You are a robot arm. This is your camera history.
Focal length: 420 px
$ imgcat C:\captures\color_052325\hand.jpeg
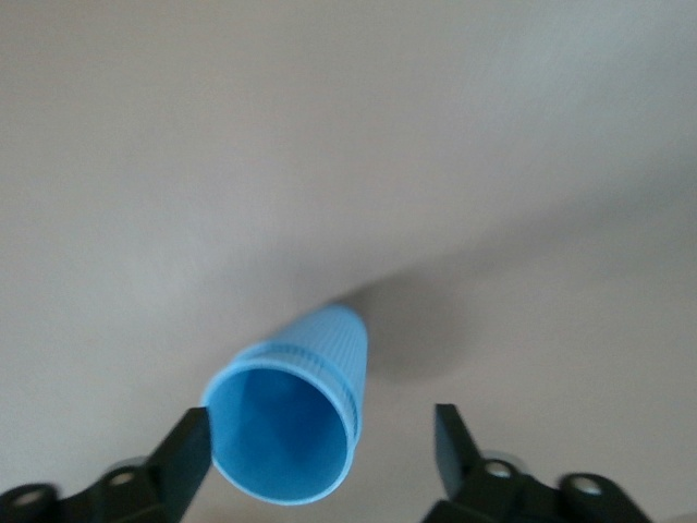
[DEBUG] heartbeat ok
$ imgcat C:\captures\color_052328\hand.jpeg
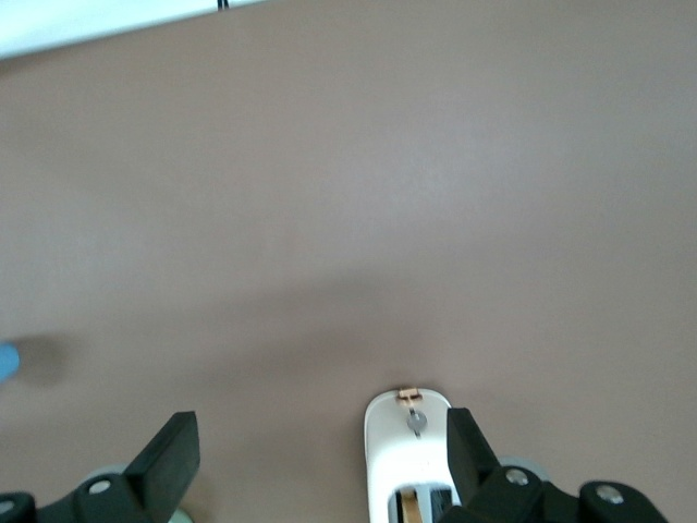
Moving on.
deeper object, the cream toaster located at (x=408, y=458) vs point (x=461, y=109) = Point (x=461, y=109)
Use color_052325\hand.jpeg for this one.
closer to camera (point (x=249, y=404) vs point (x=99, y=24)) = Point (x=249, y=404)
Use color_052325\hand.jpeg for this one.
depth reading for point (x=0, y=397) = 16.6 inches
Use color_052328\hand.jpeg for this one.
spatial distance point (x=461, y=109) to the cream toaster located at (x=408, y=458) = 18.8 inches
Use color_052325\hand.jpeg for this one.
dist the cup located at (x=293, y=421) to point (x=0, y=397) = 14.0 inches
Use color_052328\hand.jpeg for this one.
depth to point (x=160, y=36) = 24.7 inches
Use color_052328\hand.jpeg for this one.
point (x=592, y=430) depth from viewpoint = 25.4 inches
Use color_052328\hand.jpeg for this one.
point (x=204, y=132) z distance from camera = 25.1 inches
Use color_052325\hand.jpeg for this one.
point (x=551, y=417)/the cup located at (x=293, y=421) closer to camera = The cup located at (x=293, y=421)
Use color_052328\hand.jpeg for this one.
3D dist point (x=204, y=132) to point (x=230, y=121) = 1.7 inches
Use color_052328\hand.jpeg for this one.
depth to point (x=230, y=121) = 24.9 inches
